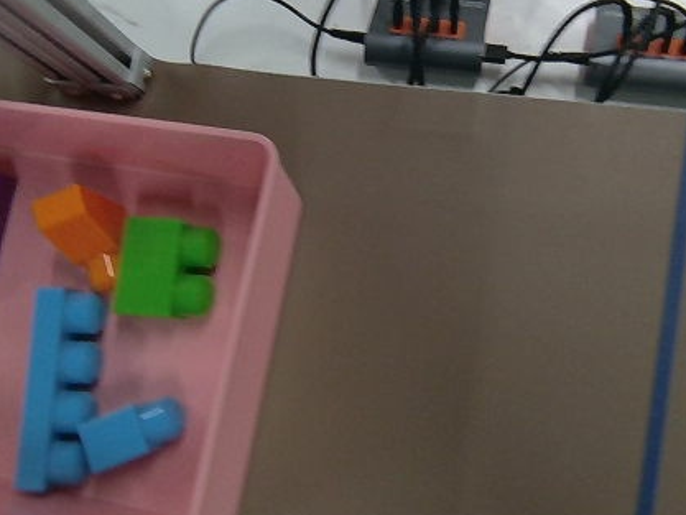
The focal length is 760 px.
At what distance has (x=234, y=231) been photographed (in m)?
0.512

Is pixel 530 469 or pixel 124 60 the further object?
pixel 124 60

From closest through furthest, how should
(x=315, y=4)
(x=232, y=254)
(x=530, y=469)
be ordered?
(x=530, y=469) → (x=232, y=254) → (x=315, y=4)

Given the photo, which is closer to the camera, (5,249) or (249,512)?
(249,512)

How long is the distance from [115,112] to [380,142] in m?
0.190

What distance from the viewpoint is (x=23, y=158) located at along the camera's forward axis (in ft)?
1.804

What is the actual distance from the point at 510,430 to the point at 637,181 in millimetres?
174

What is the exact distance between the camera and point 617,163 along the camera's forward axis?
47.3 cm

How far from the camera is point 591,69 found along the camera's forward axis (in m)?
0.559

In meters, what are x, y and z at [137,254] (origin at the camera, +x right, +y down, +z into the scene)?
(-0.130, -0.002, 0.490)

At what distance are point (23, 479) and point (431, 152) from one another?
1.073 feet

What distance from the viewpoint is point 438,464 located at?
0.467 metres

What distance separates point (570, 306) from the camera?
46.6cm

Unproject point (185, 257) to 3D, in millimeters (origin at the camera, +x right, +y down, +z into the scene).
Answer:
(-101, 0, 494)

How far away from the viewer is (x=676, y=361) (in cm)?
45.0

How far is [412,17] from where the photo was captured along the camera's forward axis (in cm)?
59.0

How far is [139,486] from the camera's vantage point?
1.646 feet

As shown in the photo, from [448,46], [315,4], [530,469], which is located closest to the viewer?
[530,469]

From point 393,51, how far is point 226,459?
1.095ft

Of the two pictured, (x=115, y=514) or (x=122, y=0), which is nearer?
(x=115, y=514)

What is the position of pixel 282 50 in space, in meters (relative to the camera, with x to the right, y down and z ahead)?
(-0.051, -0.175, 0.640)

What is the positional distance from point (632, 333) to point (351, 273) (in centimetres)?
17.9

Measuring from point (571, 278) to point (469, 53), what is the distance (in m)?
0.206
